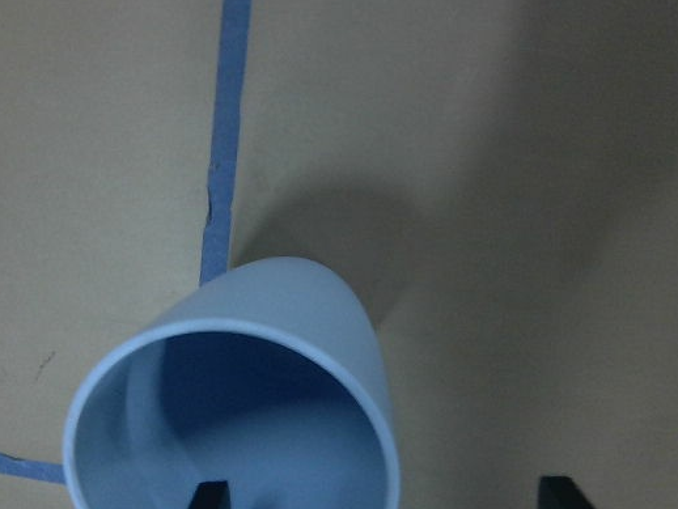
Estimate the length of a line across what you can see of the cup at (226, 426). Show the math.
Physical size ≈ 7.6 cm
Edge pixels: (66, 426), (392, 426)
Size in pixels = 392 - 66 = 326 px
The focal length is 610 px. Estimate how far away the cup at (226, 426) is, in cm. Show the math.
Depth = focal length * physical size / size in pixels = 610 * 7.6 / 326 = 14.2 cm
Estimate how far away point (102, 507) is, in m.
0.150
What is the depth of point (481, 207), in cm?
22.2
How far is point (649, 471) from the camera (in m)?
0.246
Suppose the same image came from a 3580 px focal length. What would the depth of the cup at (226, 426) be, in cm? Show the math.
Depth = focal length * physical size / size in pixels = 3580 * 7.6 / 326 = 83.5 cm
